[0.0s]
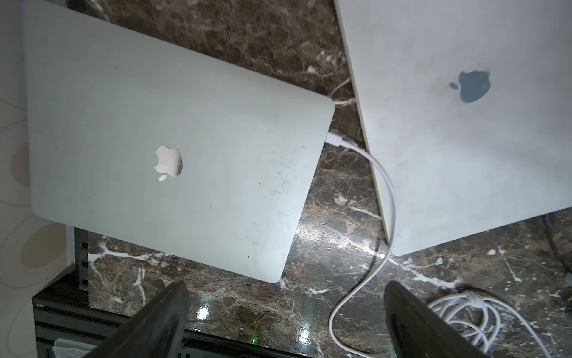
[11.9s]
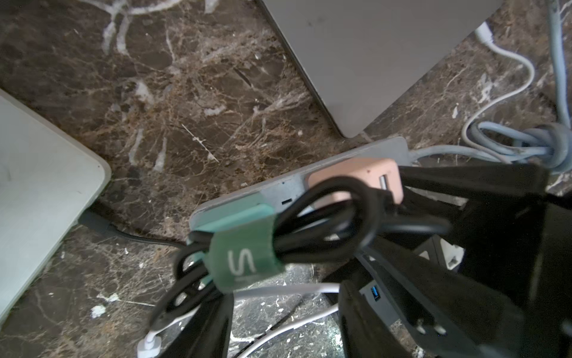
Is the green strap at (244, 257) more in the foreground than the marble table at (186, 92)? Yes.
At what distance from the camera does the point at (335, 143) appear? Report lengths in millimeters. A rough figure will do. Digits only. 176
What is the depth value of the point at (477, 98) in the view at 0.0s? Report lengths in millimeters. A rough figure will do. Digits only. 192
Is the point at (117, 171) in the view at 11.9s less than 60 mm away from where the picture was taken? No.
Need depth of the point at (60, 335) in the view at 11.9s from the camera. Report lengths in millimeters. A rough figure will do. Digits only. 138
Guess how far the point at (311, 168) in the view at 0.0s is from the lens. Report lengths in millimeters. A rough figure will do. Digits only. 214
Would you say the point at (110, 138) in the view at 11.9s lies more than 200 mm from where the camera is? No.
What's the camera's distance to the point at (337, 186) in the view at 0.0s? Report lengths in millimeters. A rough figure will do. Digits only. 231
